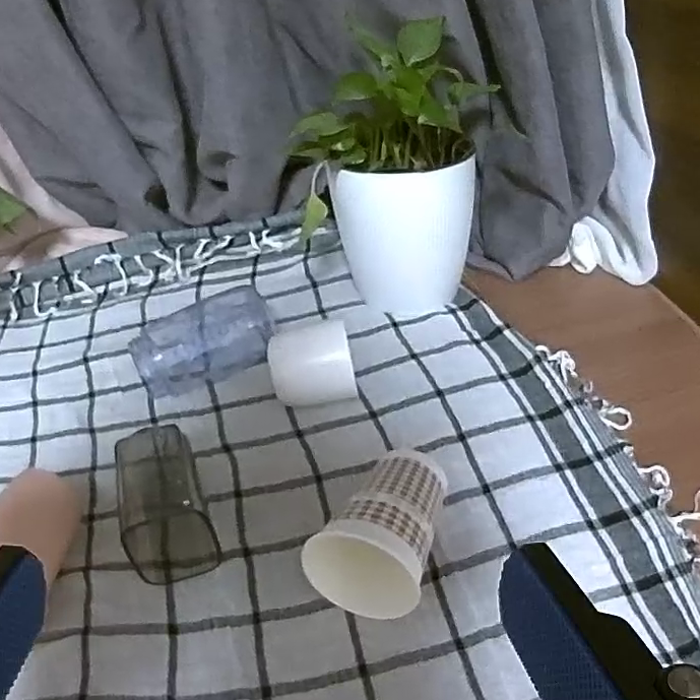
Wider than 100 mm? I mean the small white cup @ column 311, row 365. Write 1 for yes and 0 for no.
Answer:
0
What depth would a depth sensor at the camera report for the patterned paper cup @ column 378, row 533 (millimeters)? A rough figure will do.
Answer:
around 333 mm
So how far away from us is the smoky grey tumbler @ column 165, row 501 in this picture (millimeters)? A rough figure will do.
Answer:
around 440 mm
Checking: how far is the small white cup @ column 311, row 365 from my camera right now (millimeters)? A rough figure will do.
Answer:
around 487 mm
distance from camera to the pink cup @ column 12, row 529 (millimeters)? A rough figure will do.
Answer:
around 385 mm
